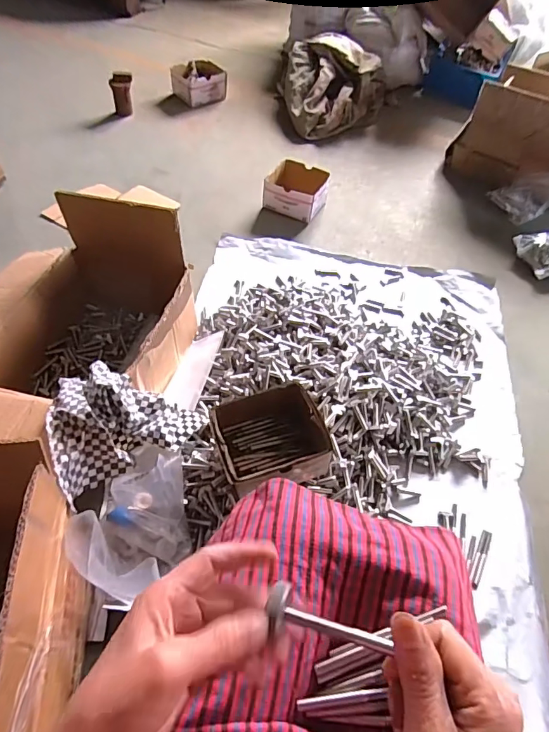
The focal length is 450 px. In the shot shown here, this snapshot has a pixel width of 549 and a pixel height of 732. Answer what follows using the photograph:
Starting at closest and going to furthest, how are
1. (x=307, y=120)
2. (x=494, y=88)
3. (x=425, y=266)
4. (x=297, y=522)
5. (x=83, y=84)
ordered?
(x=297, y=522), (x=425, y=266), (x=494, y=88), (x=307, y=120), (x=83, y=84)

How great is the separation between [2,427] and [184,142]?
1.217 meters

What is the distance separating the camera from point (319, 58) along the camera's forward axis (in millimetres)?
1574

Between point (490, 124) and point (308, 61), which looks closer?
point (490, 124)

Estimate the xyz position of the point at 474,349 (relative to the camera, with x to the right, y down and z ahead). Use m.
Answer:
(0.453, -0.037, 1.014)

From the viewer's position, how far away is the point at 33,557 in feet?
1.548

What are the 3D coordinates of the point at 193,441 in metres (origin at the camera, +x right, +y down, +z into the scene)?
(-0.141, 0.130, 0.774)

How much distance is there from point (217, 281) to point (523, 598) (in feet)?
2.836

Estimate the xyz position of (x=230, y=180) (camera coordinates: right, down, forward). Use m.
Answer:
(-0.135, -0.570, 1.376)

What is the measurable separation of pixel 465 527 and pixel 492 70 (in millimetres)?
1802

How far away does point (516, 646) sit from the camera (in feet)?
2.152

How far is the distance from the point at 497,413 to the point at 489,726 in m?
0.784

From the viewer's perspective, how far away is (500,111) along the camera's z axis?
1.317m

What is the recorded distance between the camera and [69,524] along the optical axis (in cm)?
56.7

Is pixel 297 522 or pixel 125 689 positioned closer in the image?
pixel 125 689

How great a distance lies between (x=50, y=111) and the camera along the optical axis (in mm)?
1579

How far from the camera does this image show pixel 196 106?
164.8 cm

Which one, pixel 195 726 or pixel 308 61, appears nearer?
pixel 195 726

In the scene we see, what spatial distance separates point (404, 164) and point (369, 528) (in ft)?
4.739

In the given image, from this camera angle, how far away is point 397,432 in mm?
832

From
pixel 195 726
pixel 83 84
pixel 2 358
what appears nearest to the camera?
pixel 195 726

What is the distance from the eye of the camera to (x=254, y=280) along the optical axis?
1.093 meters

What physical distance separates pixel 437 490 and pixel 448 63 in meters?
1.805
